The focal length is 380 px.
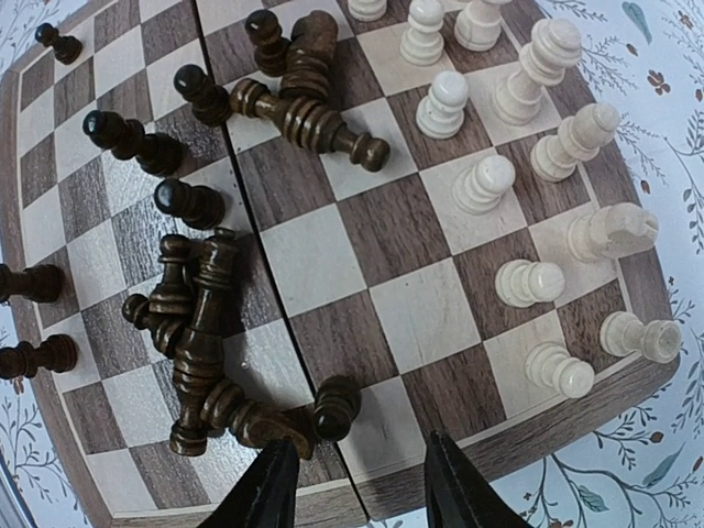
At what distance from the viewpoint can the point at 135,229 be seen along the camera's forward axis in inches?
5.07

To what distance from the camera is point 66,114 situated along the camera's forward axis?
0.136 metres

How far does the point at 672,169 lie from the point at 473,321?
0.470ft

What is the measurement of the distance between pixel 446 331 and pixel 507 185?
51mm

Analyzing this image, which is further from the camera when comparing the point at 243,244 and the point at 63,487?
the point at 63,487

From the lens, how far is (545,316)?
0.118m

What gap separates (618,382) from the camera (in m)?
0.114

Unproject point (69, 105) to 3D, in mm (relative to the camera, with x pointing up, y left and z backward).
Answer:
(77, 139, -136)

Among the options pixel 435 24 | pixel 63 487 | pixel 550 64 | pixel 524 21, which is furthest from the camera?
pixel 63 487

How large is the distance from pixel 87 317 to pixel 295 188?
0.340 feet

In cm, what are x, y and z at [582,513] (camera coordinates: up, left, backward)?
(-12.6, -11.4, -13.4)

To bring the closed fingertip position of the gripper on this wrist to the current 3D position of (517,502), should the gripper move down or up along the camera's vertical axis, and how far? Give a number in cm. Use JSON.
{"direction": "down", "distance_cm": 5.9}

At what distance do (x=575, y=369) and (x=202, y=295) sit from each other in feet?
0.379

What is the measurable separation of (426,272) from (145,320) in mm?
97

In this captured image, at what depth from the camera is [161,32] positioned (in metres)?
0.134

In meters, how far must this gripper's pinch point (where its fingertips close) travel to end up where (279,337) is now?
0.048

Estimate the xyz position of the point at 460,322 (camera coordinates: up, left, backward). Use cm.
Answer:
(-2.0, -3.5, -11.9)

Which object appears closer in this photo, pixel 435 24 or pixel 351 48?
pixel 435 24

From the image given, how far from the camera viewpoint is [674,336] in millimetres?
85

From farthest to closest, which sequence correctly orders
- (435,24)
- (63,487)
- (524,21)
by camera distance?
1. (63,487)
2. (524,21)
3. (435,24)

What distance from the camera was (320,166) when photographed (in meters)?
0.125

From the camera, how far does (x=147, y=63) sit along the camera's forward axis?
13.3 cm

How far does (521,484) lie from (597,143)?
0.472 feet

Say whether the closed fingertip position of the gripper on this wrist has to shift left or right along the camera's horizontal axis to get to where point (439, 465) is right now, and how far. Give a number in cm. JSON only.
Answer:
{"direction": "right", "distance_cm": 1.9}

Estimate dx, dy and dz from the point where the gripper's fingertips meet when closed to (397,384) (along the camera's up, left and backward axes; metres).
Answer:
(0.012, -0.013, -0.026)

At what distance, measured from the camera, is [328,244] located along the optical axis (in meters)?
0.123

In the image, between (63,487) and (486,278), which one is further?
(63,487)
